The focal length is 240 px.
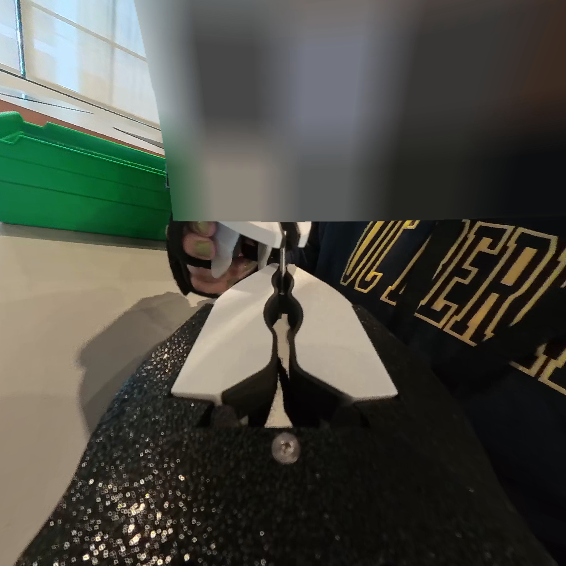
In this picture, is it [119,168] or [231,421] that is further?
[119,168]

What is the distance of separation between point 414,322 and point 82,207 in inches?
15.49

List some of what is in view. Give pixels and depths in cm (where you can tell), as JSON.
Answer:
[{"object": "green bin", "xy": [76, 189], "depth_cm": 28.7}, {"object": "windows", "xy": [61, 52]}, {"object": "table", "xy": [46, 306], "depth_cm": 19.6}, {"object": "sweater", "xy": [459, 290], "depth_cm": 16.5}]

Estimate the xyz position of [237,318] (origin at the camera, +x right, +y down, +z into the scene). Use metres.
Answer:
(-0.017, 0.013, 0.089)

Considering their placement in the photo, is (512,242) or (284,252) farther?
(512,242)

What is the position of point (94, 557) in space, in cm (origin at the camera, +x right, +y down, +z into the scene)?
(-2.9, 4.3, 3.7)

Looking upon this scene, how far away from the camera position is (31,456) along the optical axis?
11.6cm

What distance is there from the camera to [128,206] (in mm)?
325

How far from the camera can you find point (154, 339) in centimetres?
20.4

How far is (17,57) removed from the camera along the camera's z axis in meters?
2.576

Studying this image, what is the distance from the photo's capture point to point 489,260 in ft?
0.520

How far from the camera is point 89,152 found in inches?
16.62

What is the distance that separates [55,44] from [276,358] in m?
4.476

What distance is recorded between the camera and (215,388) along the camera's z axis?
6.5 centimetres

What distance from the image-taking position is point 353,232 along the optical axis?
0.781 feet

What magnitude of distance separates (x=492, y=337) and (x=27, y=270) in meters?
0.380

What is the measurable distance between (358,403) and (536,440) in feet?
0.469

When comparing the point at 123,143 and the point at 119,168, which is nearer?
the point at 119,168
